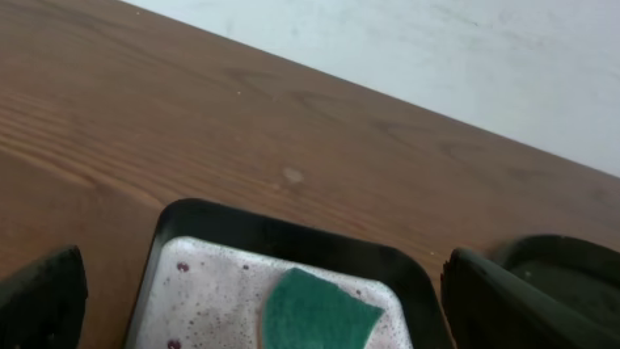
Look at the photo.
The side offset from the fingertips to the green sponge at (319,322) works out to 3.2 cm right.
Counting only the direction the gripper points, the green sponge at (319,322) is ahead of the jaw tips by 9.7 cm.
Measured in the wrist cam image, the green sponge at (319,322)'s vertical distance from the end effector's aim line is 14.1 cm down.
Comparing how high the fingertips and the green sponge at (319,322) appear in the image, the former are higher.
